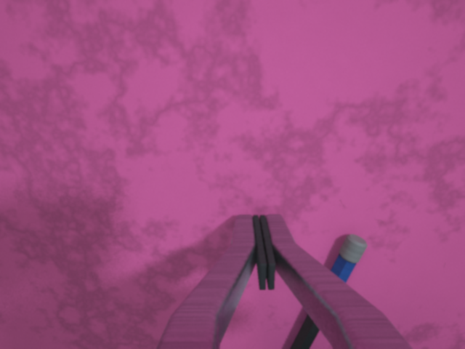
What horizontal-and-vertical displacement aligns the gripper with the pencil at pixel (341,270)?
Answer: 4.0 centimeters right, 2.1 centimeters down
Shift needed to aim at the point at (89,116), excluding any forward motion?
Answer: 7.4 centimeters left, 5.0 centimeters up
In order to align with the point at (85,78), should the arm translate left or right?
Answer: left
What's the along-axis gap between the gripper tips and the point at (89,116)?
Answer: 0.5 centimeters
